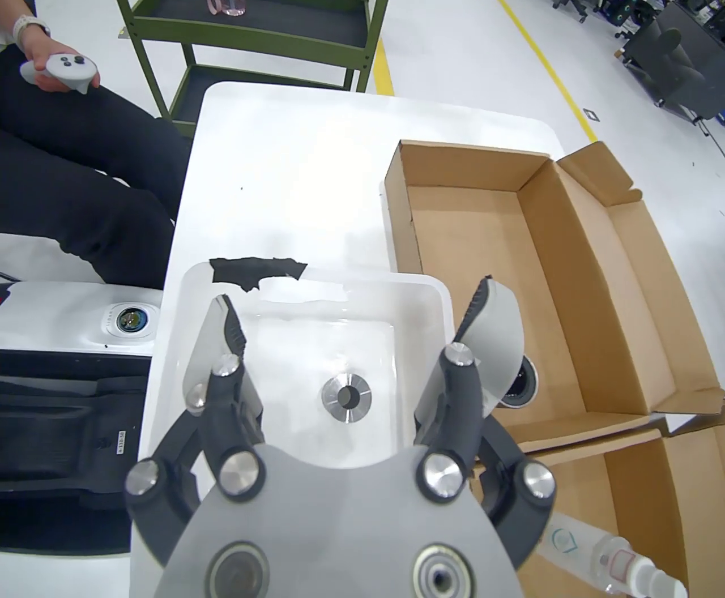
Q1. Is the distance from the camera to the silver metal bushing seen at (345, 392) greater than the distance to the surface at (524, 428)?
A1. No.

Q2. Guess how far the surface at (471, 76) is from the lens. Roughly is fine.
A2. I'd say 1.61 metres.

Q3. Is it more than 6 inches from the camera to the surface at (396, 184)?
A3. Yes.

